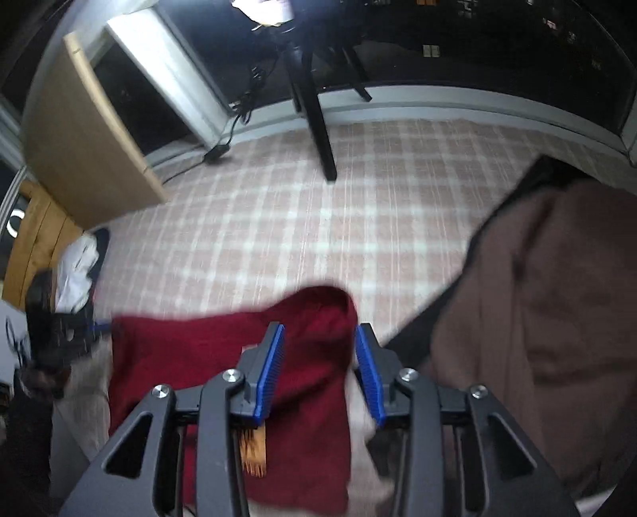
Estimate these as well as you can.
Between pixel 283,238 and pixel 335,300, the greater distance from the camera belongs to pixel 283,238.
Measured in 3D, the distance from pixel 283,238 to pixel 180,304 is 157 millimetres.
The camera sees pixel 153,268 at a depth of 311 millimetres.
